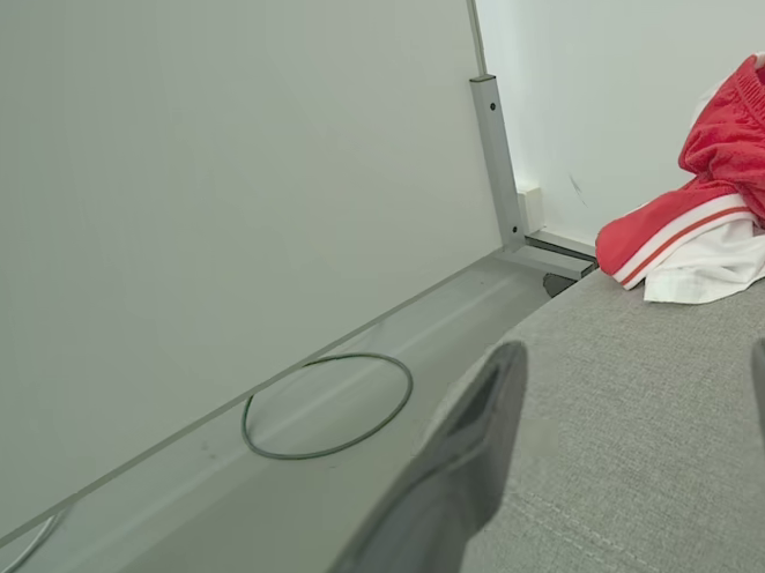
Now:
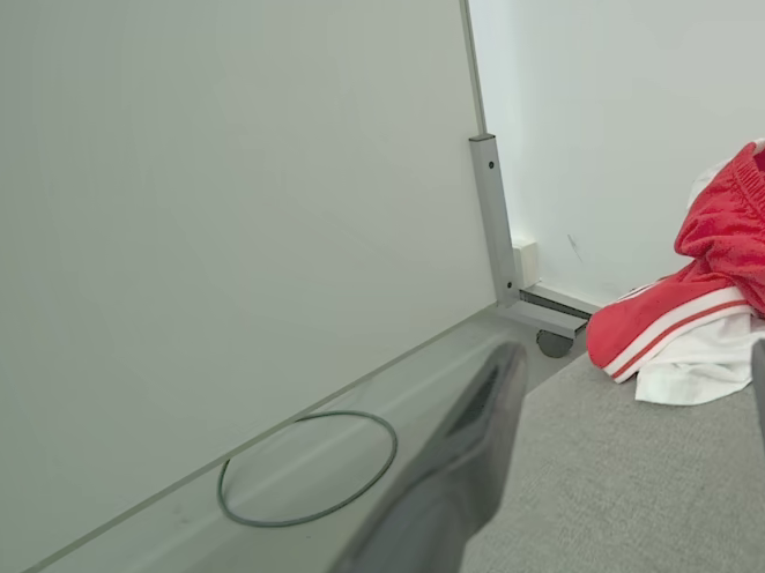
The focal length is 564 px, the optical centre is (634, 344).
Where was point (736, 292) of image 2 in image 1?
[738, 199]
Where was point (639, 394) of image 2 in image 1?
[648, 296]
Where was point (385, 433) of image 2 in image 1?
[400, 373]
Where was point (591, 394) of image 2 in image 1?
[601, 300]
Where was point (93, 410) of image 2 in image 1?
[120, 346]
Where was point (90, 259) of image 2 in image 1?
[109, 198]
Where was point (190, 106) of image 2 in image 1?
[196, 45]
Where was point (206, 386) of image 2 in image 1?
[226, 324]
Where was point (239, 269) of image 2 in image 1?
[252, 209]
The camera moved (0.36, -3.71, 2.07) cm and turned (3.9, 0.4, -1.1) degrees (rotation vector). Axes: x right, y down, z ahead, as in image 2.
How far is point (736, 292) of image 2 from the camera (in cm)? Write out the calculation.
In image 1: (738, 199)
Lens distortion: small
With the camera's turn undone = (738, 199) rotated by (-3.9, -0.4, 1.1) degrees = (735, 241)
Shift in y = 241 - 292 = -51 px
Pixels from centre = 241 - 344 = -103 px
Depth = (focal length · move down - pixels from centre · move ahead) / shift = (564 · (-3.71) - (-103) · 2.07) / (-51) = (-2092.44 - (-213.21)) / (-51) = -1879.23 / (-51) = 36.8 cm
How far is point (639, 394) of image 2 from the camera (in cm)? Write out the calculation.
In image 1: (648, 296)
Lens distortion: small
With the camera's turn undone = (648, 296) rotated by (-3.9, -0.4, 1.1) degrees = (645, 335)
Shift in y = 335 - 394 = -59 px
Pixels from centre = 335 - 344 = -9 px
Depth = (focal length · move down - pixels from centre · move ahead) / shift = (564 · (-3.71) - (-9) · 2.07) / (-59) = (-2092.44 - (-18.63)) / (-59) = -2073.81 / (-59) = 35.1 cm
